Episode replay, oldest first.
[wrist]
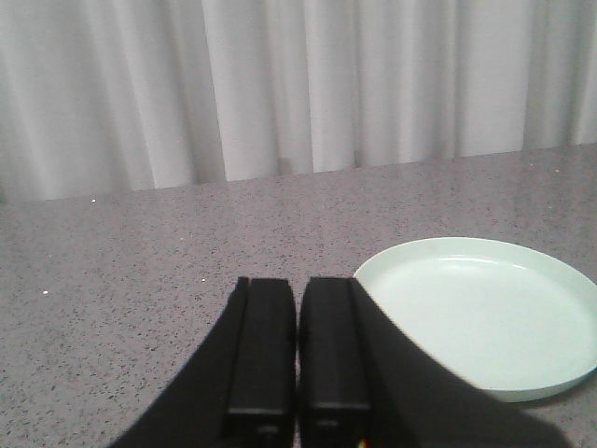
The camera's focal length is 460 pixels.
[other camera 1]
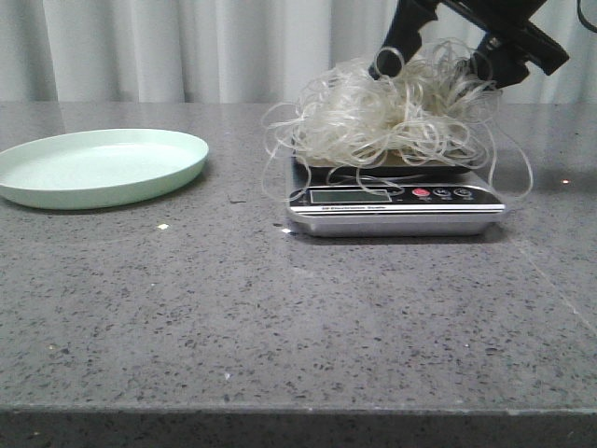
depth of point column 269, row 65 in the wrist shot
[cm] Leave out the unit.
65.2
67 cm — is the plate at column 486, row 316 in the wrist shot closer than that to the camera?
yes
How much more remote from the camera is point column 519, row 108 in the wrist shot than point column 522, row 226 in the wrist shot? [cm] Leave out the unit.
18.7
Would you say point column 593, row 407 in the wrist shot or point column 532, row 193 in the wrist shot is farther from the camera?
point column 532, row 193 in the wrist shot
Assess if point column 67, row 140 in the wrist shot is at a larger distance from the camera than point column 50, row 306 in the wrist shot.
yes
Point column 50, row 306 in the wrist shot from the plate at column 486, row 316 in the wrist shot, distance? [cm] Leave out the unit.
38.3
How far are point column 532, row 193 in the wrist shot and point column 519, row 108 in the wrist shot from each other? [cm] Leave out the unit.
17.2
